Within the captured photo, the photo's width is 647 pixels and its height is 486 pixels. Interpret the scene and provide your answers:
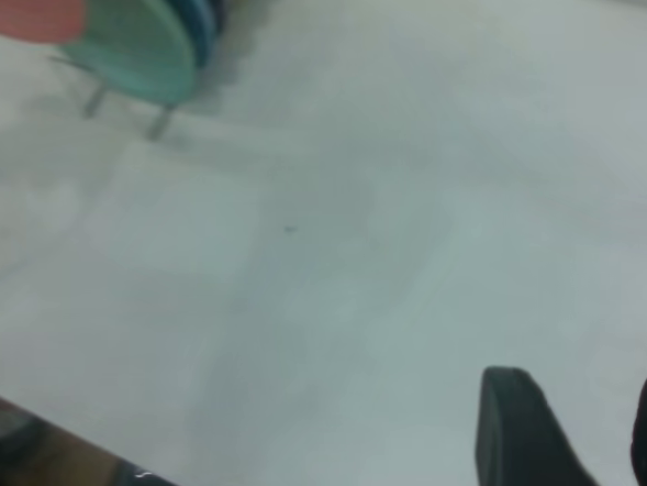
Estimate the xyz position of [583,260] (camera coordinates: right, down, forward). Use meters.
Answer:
(0.222, 0.015, 0.578)

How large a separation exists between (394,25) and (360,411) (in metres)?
0.40

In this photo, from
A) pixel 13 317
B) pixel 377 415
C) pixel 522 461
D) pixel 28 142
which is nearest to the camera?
pixel 522 461

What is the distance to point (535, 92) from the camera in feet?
2.13

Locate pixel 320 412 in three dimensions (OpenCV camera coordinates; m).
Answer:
(-0.003, 0.142, 0.556)

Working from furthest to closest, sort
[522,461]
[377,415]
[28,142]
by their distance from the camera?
1. [28,142]
2. [377,415]
3. [522,461]

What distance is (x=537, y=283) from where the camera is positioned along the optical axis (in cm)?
57.6

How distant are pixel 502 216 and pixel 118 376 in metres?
0.37

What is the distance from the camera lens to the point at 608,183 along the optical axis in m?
0.60

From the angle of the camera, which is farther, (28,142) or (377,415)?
(28,142)

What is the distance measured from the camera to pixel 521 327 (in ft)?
1.85

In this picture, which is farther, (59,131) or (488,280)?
(59,131)

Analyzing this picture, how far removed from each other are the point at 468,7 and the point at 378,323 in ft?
1.15

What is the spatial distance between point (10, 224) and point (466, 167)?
0.45 metres

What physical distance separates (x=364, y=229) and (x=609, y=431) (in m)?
0.26

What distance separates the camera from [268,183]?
2.135 ft

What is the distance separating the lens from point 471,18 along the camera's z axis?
69.4 cm

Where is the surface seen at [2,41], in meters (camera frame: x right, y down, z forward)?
(-0.371, -0.234, 0.777)

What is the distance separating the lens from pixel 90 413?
1.905 feet

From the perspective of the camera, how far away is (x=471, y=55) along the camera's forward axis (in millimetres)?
677

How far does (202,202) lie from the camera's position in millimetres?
653

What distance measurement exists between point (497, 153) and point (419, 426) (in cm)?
26.2

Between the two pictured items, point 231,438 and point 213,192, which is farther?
point 213,192
